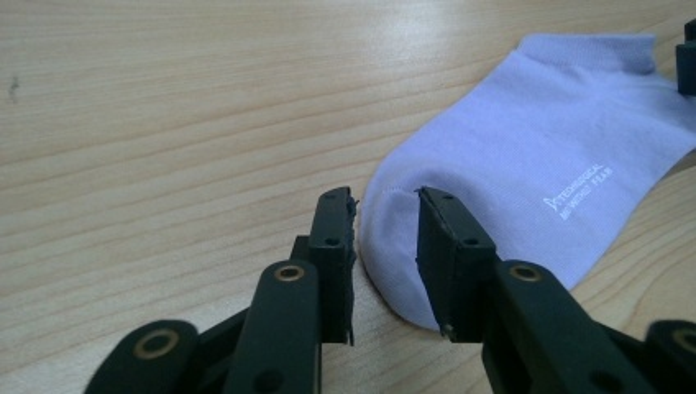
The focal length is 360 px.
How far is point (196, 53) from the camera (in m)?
0.167
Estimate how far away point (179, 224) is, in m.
0.125
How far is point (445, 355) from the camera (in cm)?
11.0
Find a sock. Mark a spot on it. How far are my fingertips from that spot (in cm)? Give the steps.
Where the fingertips would meet: pixel (378, 220), depth ≈ 11.4 cm
Sock: pixel (552, 148), depth ≈ 14.5 cm
Ahead = object depth - fingertip depth = 14.5 - 11.4 = 3.1 cm
Right of the fingertips ≈ 7.4 cm
Down from the fingertips ≈ -2.7 cm
Straight-line distance = √(ahead² + right² + down²) = √(3.1² + 7.4² + (-2.7)²) = 8.5 cm
